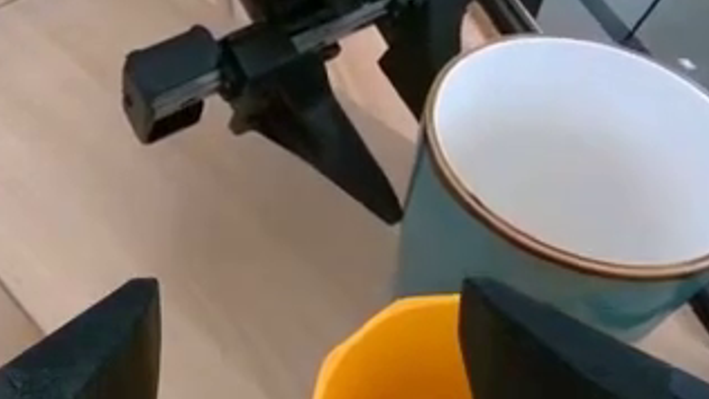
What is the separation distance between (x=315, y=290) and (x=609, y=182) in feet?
0.460

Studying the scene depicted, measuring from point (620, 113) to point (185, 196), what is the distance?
0.638ft

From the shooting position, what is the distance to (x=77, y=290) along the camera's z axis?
0.299 metres

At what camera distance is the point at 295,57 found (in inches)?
10.97

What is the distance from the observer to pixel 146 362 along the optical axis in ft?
0.298

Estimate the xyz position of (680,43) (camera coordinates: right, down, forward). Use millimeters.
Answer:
(911, -443, 2203)

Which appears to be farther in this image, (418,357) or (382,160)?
(382,160)

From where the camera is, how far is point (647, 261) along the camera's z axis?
20.4 cm

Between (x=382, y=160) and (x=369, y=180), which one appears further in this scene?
(x=382, y=160)

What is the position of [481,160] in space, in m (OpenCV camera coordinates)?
(0.035, -0.011, 0.216)

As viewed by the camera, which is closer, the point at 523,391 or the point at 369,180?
the point at 523,391

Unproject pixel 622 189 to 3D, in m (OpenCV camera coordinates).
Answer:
(0.074, -0.003, 0.219)

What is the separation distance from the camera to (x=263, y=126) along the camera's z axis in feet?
1.010

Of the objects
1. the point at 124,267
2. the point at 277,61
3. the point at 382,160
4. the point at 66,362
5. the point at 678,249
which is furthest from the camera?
the point at 382,160

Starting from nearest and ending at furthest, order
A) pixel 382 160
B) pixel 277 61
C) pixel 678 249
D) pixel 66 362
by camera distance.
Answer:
pixel 66 362 → pixel 678 249 → pixel 277 61 → pixel 382 160

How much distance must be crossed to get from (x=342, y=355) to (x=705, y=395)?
0.120 m

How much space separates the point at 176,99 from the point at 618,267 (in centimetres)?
15.8

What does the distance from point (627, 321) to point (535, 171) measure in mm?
48

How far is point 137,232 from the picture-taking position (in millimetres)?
323

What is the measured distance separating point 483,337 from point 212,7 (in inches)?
14.47

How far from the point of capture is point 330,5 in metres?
0.296

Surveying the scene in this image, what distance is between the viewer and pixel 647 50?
2167mm

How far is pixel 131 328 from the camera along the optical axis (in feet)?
0.274
